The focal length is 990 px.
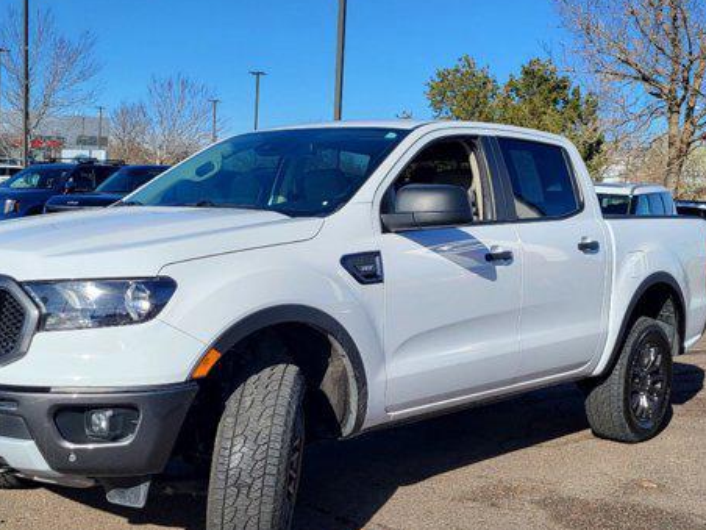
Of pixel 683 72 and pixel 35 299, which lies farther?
pixel 683 72

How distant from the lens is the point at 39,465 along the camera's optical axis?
348 centimetres

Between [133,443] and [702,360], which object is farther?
[702,360]

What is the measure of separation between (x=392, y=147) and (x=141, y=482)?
2026 millimetres

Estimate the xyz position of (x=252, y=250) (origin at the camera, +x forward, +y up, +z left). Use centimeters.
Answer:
(389, 6, 40)

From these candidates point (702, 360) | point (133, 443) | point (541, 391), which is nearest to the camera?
point (133, 443)

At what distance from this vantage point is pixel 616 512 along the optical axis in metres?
4.92

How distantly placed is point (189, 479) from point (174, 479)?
0.21 feet

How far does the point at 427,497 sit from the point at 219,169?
201 centimetres

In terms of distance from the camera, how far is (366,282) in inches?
169

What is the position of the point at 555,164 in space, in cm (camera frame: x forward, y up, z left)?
(588, 58, -118)

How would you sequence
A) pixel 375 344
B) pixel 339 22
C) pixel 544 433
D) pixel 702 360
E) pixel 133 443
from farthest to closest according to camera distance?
pixel 339 22 > pixel 702 360 > pixel 544 433 > pixel 375 344 > pixel 133 443

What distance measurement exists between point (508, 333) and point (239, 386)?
1.75m

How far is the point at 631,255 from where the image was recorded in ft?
20.0

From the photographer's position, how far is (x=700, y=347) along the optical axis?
10.7 metres

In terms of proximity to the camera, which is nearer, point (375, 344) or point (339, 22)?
point (375, 344)

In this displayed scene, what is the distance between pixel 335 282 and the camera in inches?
163

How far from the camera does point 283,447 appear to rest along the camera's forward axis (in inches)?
147

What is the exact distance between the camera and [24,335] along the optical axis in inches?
136

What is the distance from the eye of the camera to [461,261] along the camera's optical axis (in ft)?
15.6

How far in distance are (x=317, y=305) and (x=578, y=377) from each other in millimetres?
2378

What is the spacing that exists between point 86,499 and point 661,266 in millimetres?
3787

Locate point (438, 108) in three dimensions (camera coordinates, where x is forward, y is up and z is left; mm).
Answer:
(30038, 4677, -2540)
